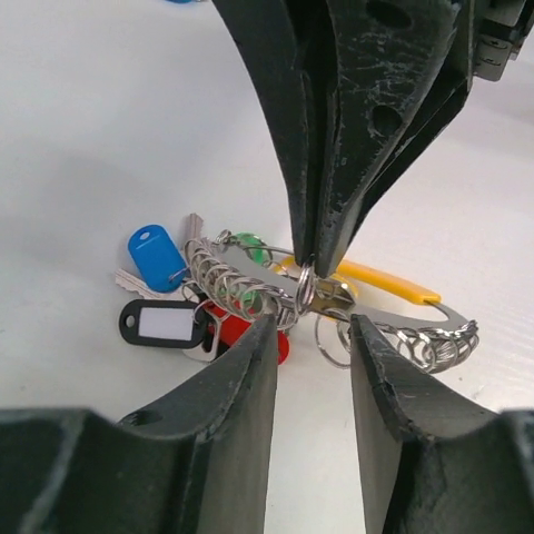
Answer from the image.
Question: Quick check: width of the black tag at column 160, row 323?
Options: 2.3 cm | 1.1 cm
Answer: 2.3 cm

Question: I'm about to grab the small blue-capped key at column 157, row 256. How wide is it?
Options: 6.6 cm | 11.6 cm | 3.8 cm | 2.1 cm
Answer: 2.1 cm

